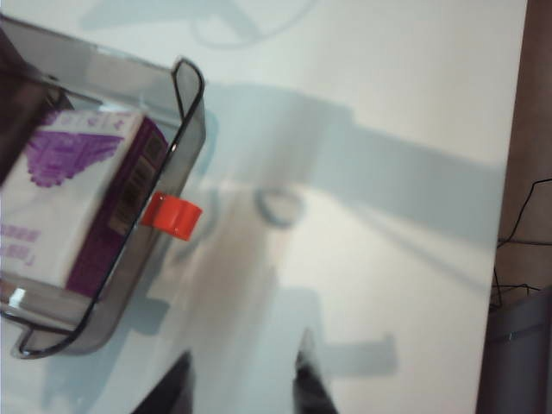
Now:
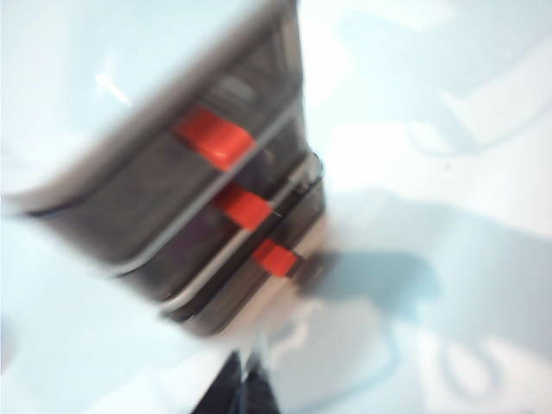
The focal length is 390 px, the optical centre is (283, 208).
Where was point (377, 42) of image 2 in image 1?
out of view
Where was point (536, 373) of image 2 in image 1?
[286, 244]
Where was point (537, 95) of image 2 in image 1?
[275, 12]
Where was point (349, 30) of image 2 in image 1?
out of view
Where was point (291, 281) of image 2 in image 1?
hidden
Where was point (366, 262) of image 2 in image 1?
hidden
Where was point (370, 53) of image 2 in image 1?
out of view
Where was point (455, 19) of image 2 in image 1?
out of view
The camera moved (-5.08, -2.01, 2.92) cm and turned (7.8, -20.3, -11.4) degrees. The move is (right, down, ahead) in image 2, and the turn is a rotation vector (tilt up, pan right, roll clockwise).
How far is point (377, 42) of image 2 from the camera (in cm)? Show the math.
Match in image 1: out of view, so can't triangulate
Depth: about 33.3 cm
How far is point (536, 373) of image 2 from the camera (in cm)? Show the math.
Match in image 1: (286, 244)
Lens distortion: small
Without the rotation = (286, 244) rotated by (-7.8, 20.3, 11.4) degrees = (418, 318)
Shift in x = 418 - 536 = -118 px
Pixels from centre = 418 - 283 = 135 px
Depth = (focal length * move right - pixels from centre * move ahead) / shift = (390 * (-5.08) - 135 * 2.92) / (-118) = (-1981.2 - 394.2) / (-118) = -2375.4 / (-118) = 20.1 cm
